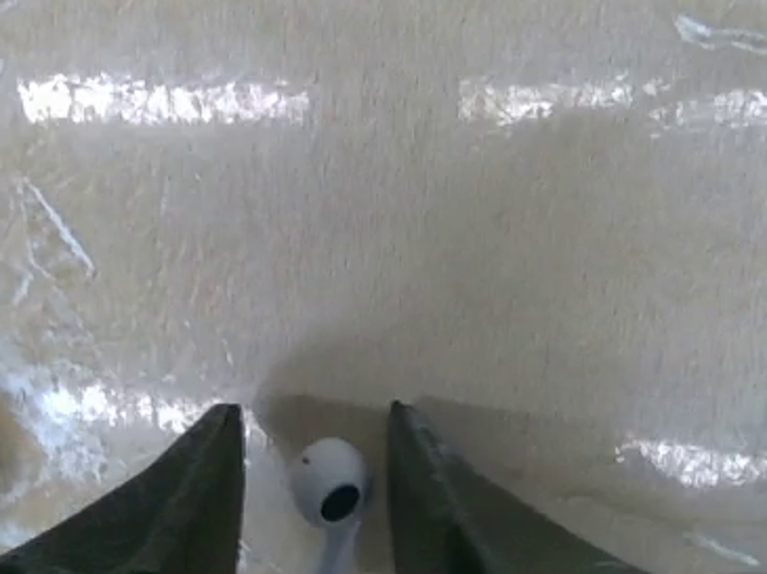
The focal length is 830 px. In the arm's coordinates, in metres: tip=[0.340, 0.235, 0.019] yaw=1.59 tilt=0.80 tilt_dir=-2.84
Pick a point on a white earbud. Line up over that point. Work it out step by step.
White earbud: pixel (328, 478)
Going straight down, the gripper lands at: (322, 414)
Offset right in the picture ~ 0.002 m
Offset up in the picture ~ -0.011 m
Picture right, in the arm's axes = (cos(yaw), sin(yaw)) = (cos(1.59), sin(1.59)) = (-0.019, 1.000)
Picture up, in the arm's axes = (-sin(yaw), cos(yaw)) = (-1.000, -0.019)
Move = offset right * picture right + offset up * picture up = 0.002 * (-0.019, 1.000) + (-0.011) * (-1.000, -0.019) = (0.011, 0.002) m
New position = tip + move = (0.340, 0.235) + (0.011, 0.002) = (0.351, 0.237) m
Distance to move = sqrt(0.011**2 + 0.002**2) = 0.011 m
Lined up to begin with (within 0.02 m)? 0.011 < 0.02, so yes
